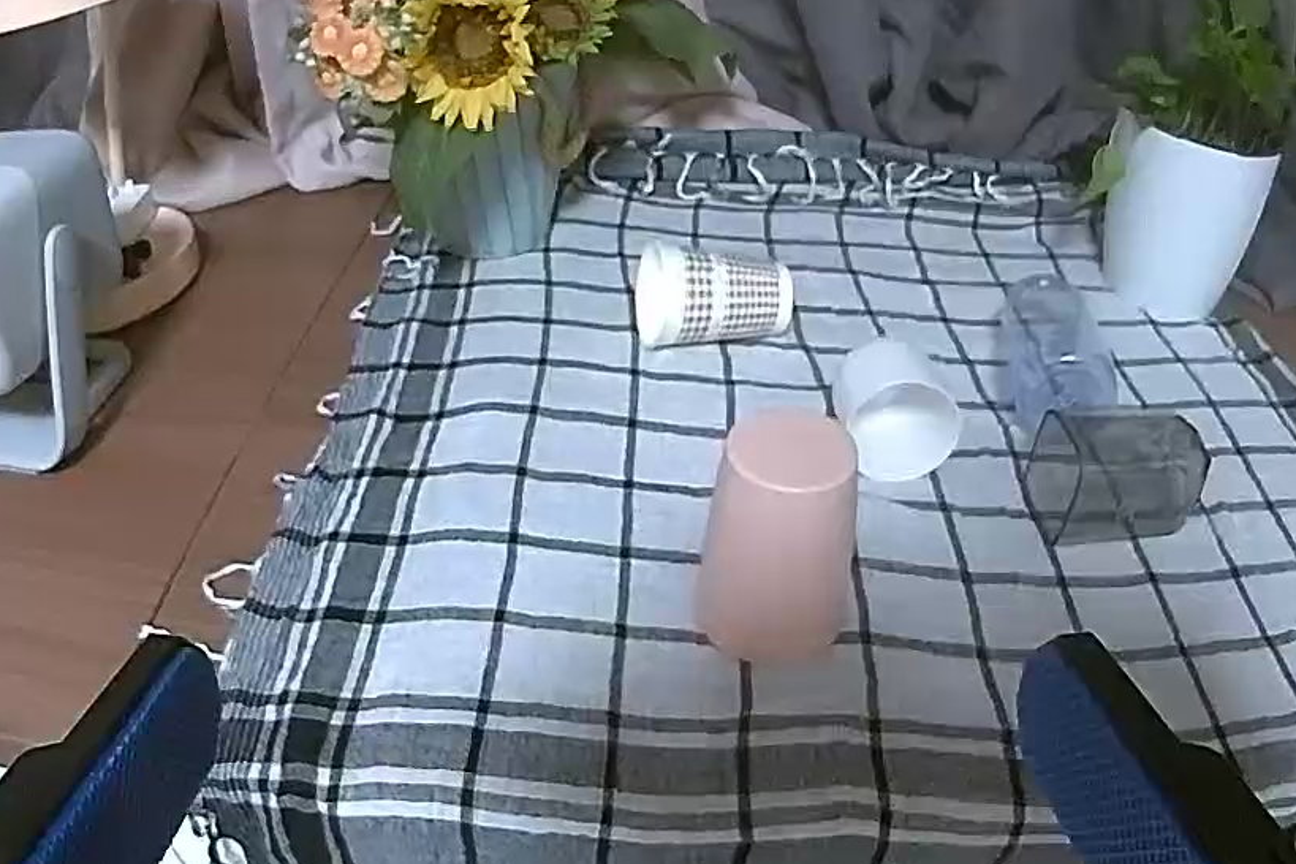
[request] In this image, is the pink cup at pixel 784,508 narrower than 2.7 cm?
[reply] Nope
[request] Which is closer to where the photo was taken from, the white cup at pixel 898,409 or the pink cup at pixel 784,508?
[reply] The pink cup
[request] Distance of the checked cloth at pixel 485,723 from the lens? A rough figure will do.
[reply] 41 cm
